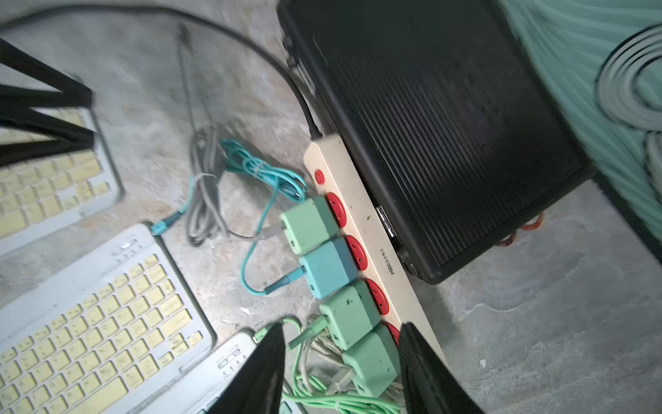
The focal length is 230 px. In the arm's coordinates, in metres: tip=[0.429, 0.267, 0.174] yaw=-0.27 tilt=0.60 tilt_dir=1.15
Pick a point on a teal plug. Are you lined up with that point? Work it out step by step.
Teal plug: at (371, 357)
Where the gripper would land if lowered straight down: (324, 280)
Error right in the picture ≈ 0.042 m
Error up in the picture ≈ -0.063 m
Picture right, in the arm's axes = (cos(yaw), sin(yaw)) = (cos(-0.27), sin(-0.27)) = (0.964, -0.267)
Picture up, in the arm's axes = (-sin(yaw), cos(yaw)) = (0.267, 0.964)
Move = error right × picture right + error up × picture up = 0.042 × (0.964, -0.267) + (-0.063) × (0.267, 0.964) = (0.024, -0.072) m
Target = tip + move = (0.429, 0.267) + (0.024, -0.072) = (0.453, 0.195) m
Length of the move = √(0.024² + (-0.072)²) = 0.076 m
Lined up (within 0.02 m)? 0.076 ≥ 0.02, so no
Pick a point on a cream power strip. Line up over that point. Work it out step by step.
Cream power strip: at (329, 166)
Where the gripper would land if lowered straight down: (324, 280)
Error right in the picture ≈ 0.003 m
Error up in the picture ≈ 0.101 m
Picture right, in the arm's axes = (cos(yaw), sin(yaw)) = (cos(-0.27), sin(-0.27)) = (0.964, -0.267)
Picture up, in the arm's axes = (-sin(yaw), cos(yaw)) = (0.267, 0.964)
Move = error right × picture right + error up × picture up = 0.003 × (0.964, -0.267) + 0.101 × (0.267, 0.964) = (0.030, 0.097) m
Target = tip + move = (0.429, 0.267) + (0.030, 0.097) = (0.459, 0.364) m
Length of the move = √(0.030² + 0.097²) = 0.102 m
Lined up already (within 0.02 m)? 0.102 ≥ 0.02, so no
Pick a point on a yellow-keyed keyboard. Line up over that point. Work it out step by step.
Yellow-keyed keyboard: at (104, 345)
Where the gripper would land if lowered straight down: (324, 280)
Error right in the picture ≈ -0.220 m
Error up in the picture ≈ -0.064 m
Picture right, in the arm's axes = (cos(yaw), sin(yaw)) = (cos(-0.27), sin(-0.27)) = (0.964, -0.267)
Picture up, in the arm's axes = (-sin(yaw), cos(yaw)) = (0.267, 0.964)
Move = error right × picture right + error up × picture up = -0.220 × (0.964, -0.267) + (-0.064) × (0.267, 0.964) = (-0.229, -0.003) m
Target = tip + move = (0.429, 0.267) + (-0.229, -0.003) = (0.200, 0.264) m
Length of the move = √((-0.229)² + (-0.003)²) = 0.229 m
Lined up already (within 0.02 m)? 0.229 ≥ 0.02, so no
